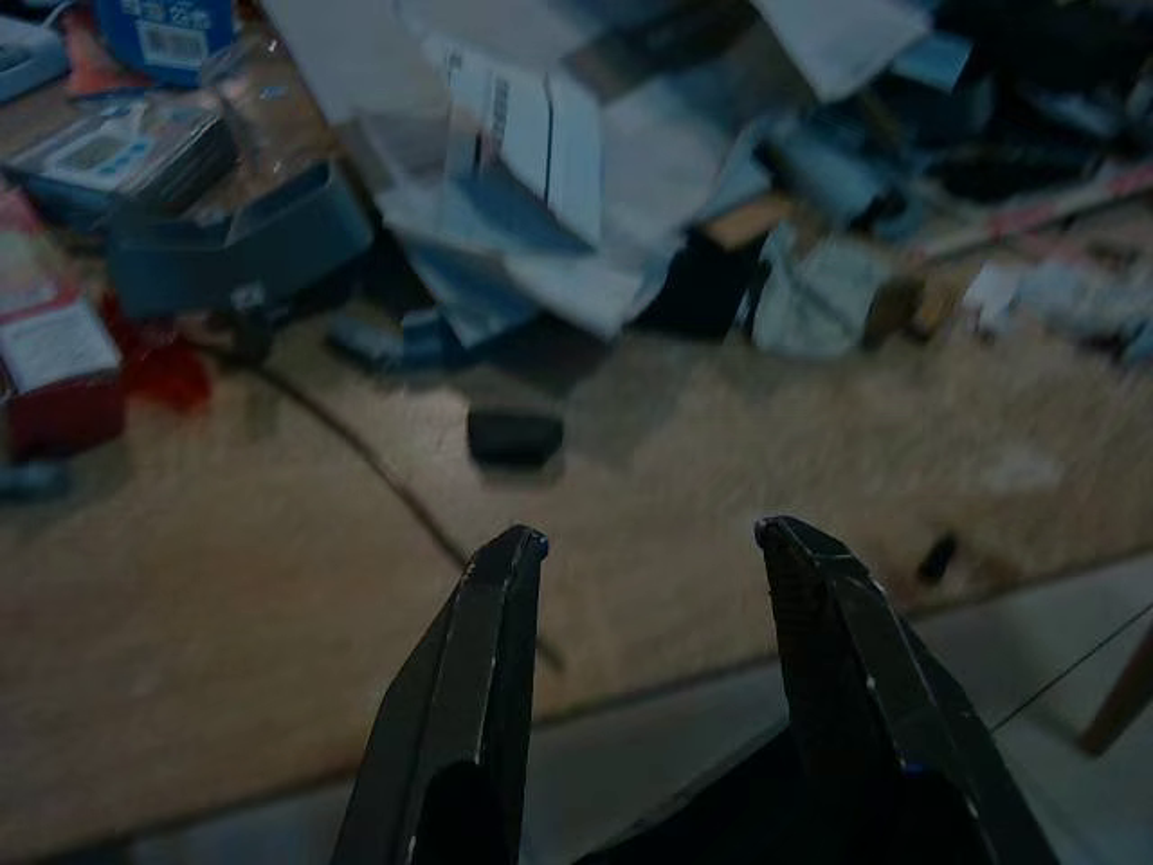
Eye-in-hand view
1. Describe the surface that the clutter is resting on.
A light brown, wood-like tabletop.
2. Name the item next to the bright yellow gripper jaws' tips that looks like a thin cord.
The jaws are black, not yellow; a thin dark cord lies by the left one.
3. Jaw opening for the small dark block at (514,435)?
21 mm
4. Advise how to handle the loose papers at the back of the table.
Lift gently to avoid creasing them.
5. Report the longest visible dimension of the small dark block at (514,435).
34 mm
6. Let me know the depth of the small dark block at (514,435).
257 mm
